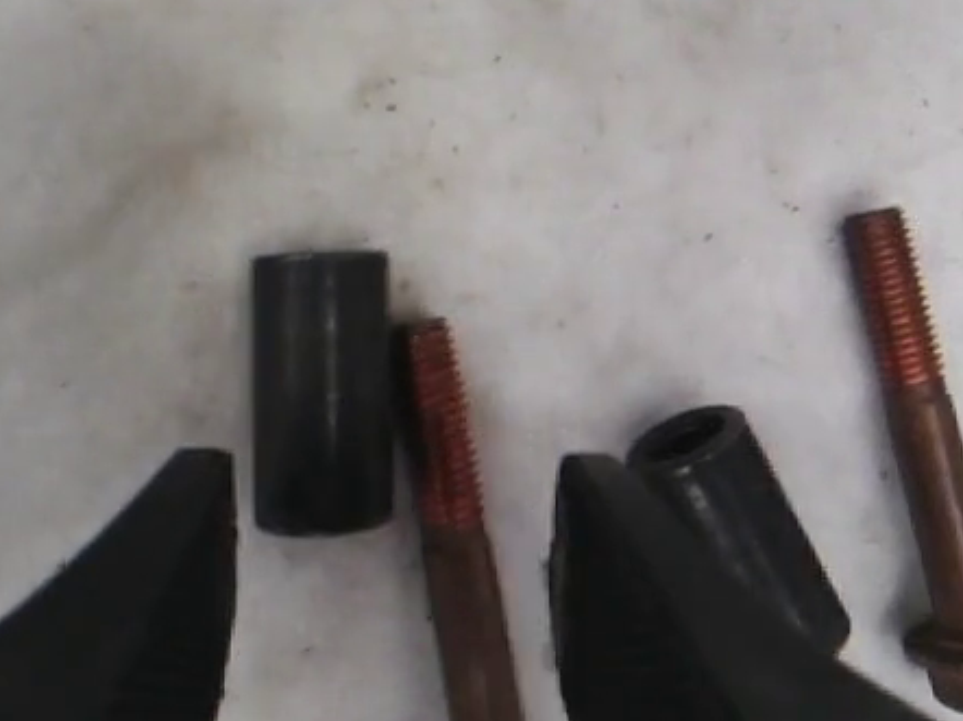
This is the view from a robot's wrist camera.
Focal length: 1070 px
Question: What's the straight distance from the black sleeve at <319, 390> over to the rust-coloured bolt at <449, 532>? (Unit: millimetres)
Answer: about 27 mm

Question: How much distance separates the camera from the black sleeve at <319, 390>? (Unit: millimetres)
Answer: about 129 mm

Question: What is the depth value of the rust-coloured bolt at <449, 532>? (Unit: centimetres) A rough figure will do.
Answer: about 14 cm

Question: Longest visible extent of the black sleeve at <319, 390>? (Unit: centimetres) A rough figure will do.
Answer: about 3 cm

